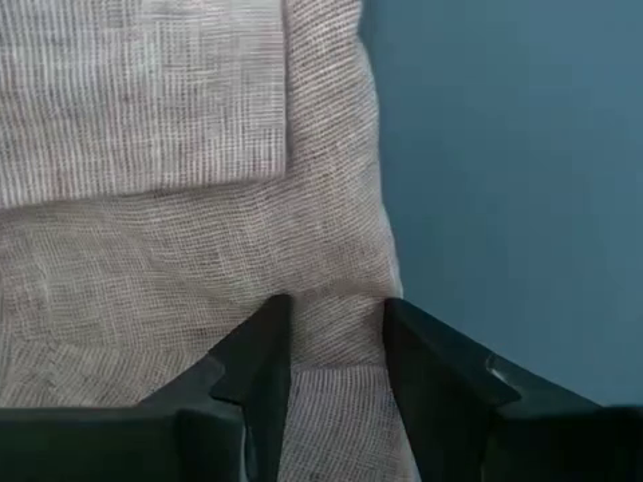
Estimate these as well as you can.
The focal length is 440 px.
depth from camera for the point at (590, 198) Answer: approx. 11.7 cm
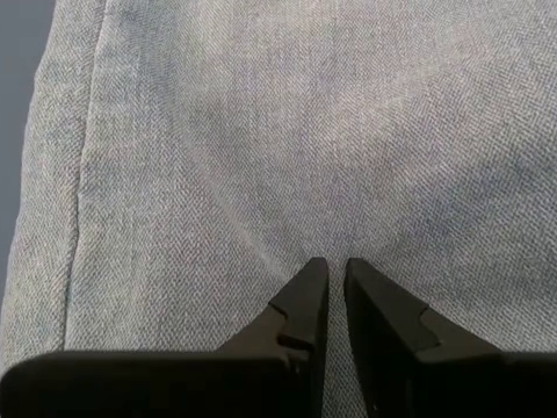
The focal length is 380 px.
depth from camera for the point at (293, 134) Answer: approx. 12.4 cm
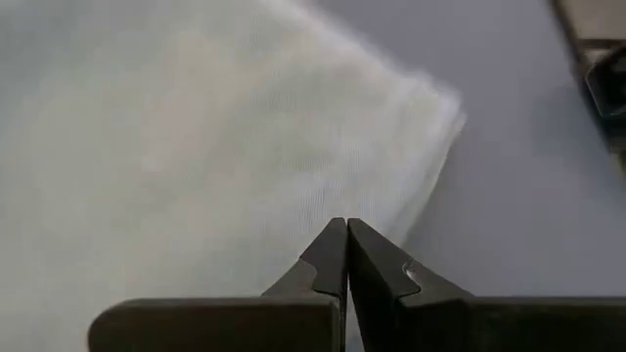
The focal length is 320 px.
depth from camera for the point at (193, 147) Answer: approx. 19.9 cm
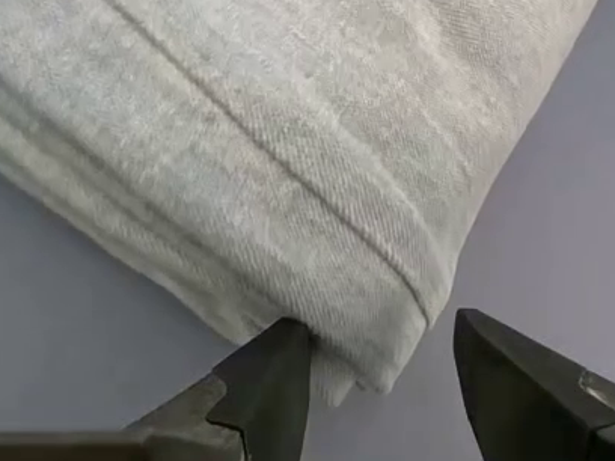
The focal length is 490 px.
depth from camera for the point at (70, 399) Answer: approx. 11.8 cm
